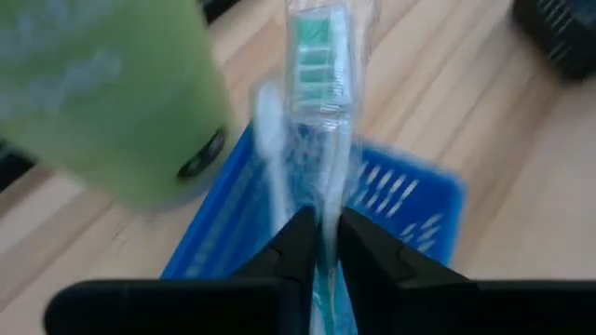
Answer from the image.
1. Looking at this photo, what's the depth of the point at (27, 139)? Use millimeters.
Maybe 104 mm.
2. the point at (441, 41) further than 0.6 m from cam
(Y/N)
N
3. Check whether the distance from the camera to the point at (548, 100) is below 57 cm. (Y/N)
Y
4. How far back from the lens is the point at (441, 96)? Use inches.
Estimated at 9.2 in.
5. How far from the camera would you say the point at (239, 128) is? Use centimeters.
That's 22.0 cm.
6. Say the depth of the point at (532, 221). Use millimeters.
It's about 195 mm away.
